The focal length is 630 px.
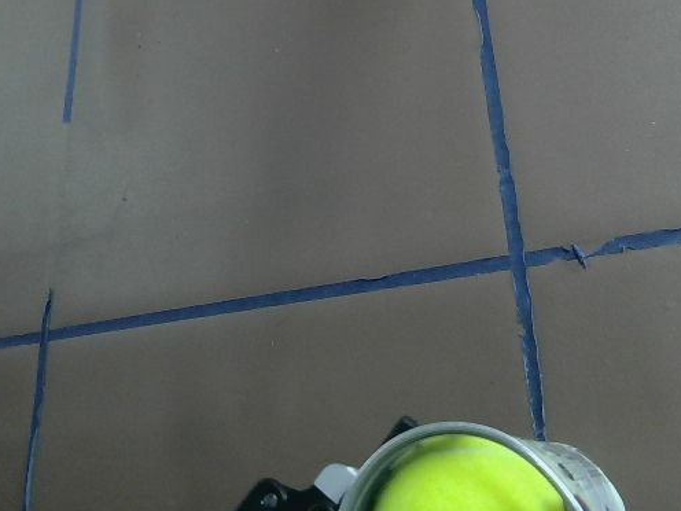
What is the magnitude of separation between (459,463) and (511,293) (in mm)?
217

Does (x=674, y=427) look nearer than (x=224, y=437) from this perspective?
Yes

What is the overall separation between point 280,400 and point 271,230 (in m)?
0.13

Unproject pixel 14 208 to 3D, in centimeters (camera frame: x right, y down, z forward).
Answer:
(-31.0, -4.5, 61.3)

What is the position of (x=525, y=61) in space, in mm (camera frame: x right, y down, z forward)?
(128, -135, 438)

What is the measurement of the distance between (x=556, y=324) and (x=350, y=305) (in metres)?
0.14

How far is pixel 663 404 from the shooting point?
1.138 ft

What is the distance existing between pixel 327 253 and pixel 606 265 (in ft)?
0.62

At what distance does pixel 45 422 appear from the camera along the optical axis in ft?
1.72

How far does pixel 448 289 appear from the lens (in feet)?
1.37

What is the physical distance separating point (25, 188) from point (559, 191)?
48.9cm

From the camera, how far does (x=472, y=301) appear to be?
40.7 centimetres

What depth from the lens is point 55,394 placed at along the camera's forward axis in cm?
52.9

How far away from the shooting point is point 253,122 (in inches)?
20.58

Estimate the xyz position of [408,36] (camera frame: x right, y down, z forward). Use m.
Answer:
(0.052, -0.167, 0.483)

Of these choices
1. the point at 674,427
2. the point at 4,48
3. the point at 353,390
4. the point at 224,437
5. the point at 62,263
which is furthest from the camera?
the point at 4,48

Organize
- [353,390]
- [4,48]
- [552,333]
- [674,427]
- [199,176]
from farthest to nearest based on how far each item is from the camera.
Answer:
[4,48] → [199,176] → [353,390] → [552,333] → [674,427]

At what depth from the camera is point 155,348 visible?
0.50 m

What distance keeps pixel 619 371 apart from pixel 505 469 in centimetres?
19.8

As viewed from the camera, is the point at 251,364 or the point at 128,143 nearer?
the point at 251,364

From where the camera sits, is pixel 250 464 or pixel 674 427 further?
pixel 250 464

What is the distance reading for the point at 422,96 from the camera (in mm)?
464

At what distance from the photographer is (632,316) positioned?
1.200 feet
